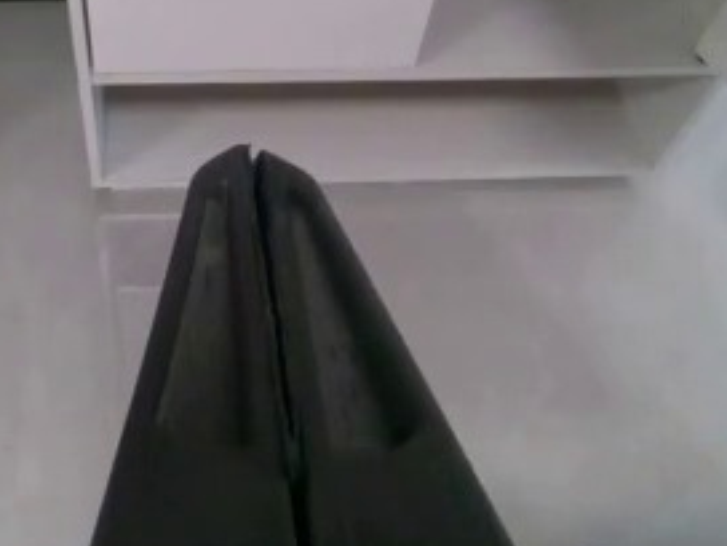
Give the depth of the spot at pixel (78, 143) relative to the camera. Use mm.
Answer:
Approximately 756 mm
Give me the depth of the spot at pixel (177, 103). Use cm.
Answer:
Approximately 77.3 cm
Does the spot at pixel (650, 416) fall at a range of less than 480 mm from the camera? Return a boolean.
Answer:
False
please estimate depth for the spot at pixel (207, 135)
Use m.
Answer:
Approximately 0.758 m
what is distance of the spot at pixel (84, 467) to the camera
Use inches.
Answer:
Approximately 23.8 in
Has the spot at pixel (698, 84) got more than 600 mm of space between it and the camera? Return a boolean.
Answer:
True
